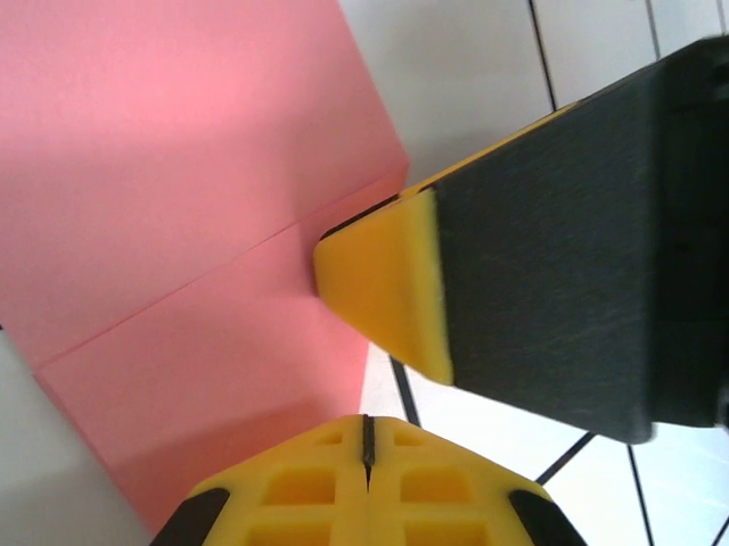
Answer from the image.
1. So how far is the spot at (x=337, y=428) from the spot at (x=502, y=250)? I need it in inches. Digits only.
1.7
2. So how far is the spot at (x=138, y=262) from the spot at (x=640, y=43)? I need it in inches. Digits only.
9.4
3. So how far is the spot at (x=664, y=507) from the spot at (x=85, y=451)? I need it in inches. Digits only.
9.0
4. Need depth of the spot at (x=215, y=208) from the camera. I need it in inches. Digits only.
3.8
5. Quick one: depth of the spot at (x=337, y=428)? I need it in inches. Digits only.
3.3
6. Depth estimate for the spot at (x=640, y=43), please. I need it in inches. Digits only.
8.3
